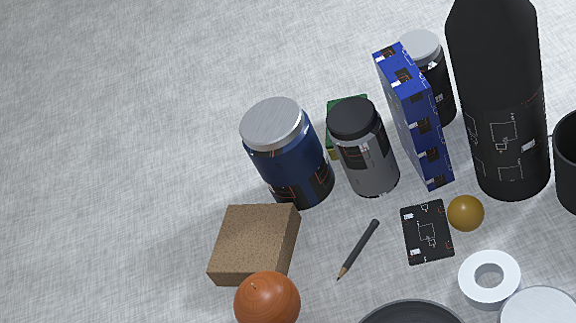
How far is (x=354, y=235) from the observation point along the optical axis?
843 mm

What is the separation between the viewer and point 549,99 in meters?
0.88

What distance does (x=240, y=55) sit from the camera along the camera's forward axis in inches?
45.88

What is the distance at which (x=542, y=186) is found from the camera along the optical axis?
0.79 m

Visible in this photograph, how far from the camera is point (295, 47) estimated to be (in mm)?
1131

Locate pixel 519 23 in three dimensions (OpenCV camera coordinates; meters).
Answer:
(0.212, -0.127, 0.626)

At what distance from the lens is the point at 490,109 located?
2.261 ft

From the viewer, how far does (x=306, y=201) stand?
0.88m

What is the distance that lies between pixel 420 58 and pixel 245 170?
11.93 inches

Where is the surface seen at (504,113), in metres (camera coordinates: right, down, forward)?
(0.219, -0.049, 0.688)

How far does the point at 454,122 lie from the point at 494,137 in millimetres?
191

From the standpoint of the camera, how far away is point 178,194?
999mm

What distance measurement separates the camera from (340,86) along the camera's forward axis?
3.384 ft

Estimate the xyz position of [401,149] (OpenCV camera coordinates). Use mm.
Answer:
(150, -17, 909)

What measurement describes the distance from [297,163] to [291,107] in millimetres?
68
